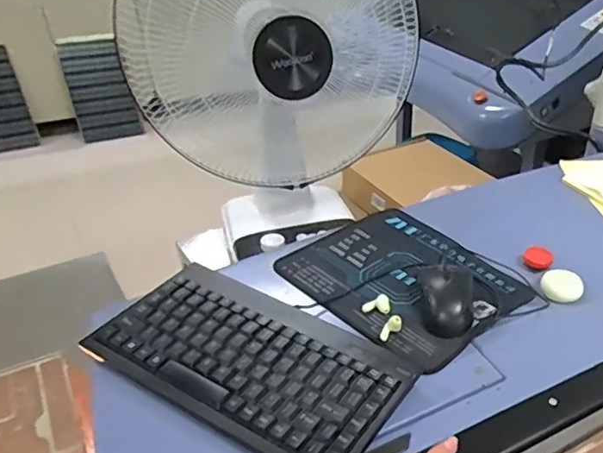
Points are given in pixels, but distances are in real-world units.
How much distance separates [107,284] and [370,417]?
2.709 ft

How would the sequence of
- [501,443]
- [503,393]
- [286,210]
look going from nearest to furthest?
[501,443] < [503,393] < [286,210]

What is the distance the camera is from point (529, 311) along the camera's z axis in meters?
0.588

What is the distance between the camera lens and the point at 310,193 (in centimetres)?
125.1

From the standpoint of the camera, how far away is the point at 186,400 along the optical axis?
1.654 ft

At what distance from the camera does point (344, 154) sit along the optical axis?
112.8cm

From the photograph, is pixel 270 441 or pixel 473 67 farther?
pixel 473 67

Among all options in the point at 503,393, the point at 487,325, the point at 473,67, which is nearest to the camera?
the point at 503,393

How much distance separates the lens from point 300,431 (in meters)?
0.458

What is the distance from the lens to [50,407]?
0.825 m

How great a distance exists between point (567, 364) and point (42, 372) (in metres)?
0.741

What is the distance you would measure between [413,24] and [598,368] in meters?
0.690

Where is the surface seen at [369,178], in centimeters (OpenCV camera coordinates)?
(16.5, -11.3, 133.1)

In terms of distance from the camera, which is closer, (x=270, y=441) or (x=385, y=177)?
(x=270, y=441)

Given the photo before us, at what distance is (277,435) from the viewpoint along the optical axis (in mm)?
460

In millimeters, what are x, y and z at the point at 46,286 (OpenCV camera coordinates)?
(-459, 116, 1149)

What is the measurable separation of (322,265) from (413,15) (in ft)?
1.745

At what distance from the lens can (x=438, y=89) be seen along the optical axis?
5.124 feet

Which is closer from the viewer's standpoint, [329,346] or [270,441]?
[270,441]

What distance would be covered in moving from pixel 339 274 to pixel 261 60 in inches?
16.02

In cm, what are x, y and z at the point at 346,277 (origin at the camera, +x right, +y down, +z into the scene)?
(5.7, 6.2, 67.2)

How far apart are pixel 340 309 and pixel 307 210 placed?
0.645 meters

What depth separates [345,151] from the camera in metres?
1.127
